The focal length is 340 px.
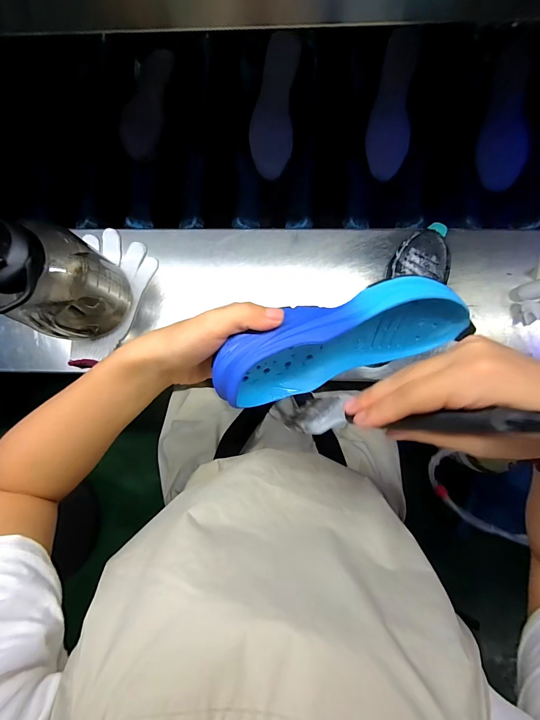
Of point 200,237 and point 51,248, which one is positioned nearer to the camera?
point 51,248

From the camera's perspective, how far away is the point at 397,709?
0.16 metres

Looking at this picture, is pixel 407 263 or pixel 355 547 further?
pixel 407 263

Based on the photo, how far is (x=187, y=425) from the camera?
536 mm

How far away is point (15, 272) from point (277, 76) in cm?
50.7

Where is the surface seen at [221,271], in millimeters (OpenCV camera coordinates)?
(-78, -142, 552)

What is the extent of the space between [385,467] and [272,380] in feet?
0.90

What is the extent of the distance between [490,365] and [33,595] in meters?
0.29

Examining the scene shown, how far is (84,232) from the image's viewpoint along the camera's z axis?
558 millimetres

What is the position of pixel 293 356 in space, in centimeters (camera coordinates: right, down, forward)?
(2.0, -0.3, 28.0)

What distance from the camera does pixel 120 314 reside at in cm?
53.3

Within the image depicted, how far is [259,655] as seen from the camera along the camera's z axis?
6.62 inches

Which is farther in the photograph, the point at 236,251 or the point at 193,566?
the point at 236,251

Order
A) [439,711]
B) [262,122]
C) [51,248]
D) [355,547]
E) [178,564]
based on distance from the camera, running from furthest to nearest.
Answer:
1. [262,122]
2. [51,248]
3. [355,547]
4. [178,564]
5. [439,711]

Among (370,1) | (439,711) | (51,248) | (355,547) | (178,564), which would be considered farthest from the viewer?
(370,1)

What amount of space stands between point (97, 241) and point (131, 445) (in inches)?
37.83

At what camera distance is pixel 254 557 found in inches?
9.17

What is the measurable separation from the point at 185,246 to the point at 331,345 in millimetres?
360

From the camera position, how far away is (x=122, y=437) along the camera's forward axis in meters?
1.32

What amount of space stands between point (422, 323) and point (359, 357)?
67 millimetres

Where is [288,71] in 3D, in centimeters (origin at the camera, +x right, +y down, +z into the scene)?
(3.0, -47.1, 56.1)

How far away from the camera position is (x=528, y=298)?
50.9cm

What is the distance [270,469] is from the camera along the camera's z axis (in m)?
0.33
